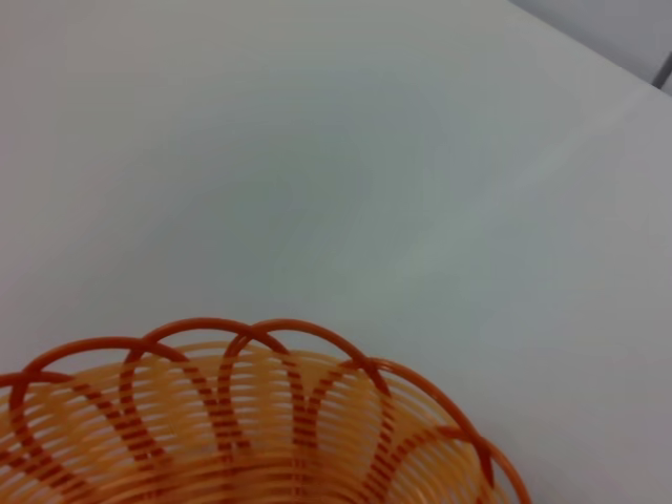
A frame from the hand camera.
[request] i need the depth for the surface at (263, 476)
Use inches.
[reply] about 7.9 inches
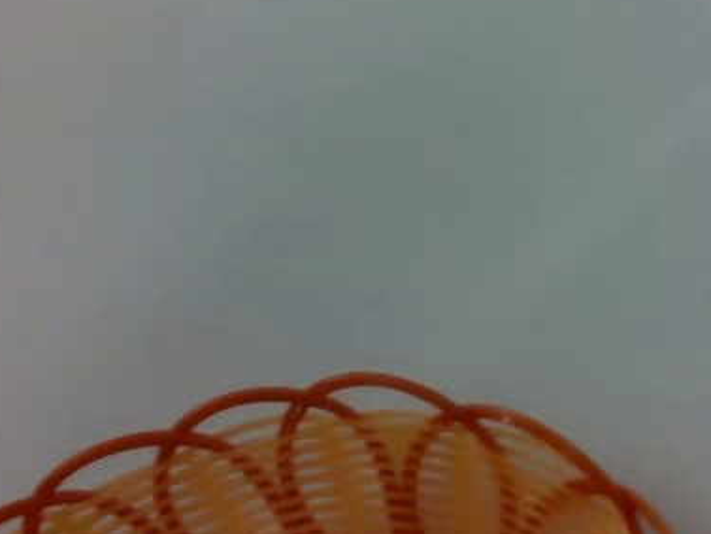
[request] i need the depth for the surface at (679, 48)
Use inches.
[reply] about 14.3 inches
